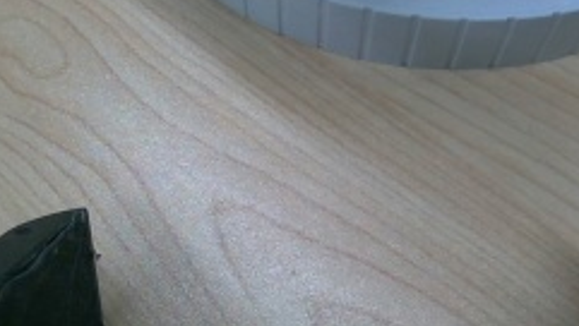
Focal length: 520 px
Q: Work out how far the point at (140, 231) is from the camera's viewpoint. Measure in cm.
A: 10.3
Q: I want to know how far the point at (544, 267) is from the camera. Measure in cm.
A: 9.7
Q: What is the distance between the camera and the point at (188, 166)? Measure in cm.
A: 11.1
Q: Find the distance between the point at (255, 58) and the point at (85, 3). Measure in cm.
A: 4.8
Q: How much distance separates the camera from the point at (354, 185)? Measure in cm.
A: 10.7
